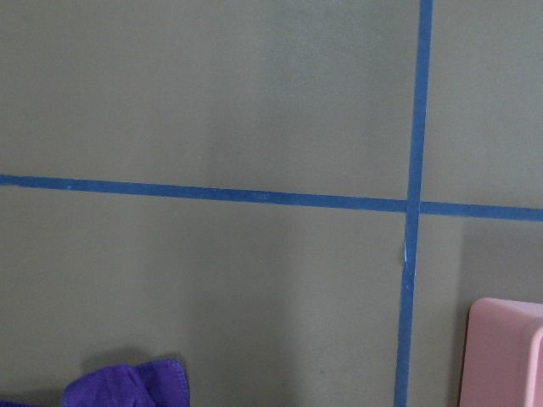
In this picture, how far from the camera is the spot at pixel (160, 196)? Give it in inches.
About 13.0 in.
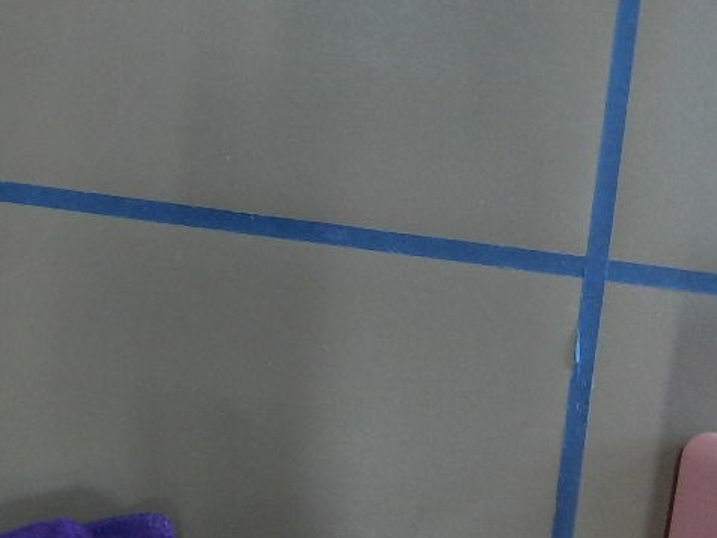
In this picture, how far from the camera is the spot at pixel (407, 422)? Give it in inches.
About 12.9 in.
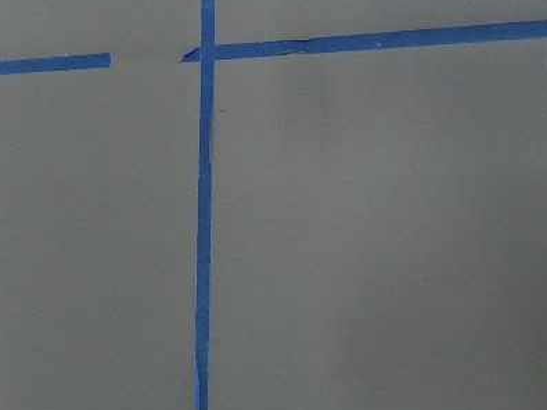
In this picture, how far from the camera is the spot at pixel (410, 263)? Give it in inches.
About 14.5 in.
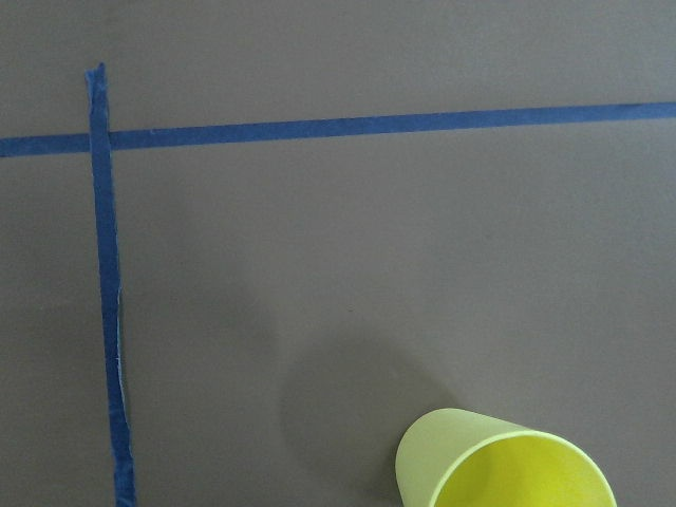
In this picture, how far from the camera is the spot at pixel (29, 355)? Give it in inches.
About 9.3 in.
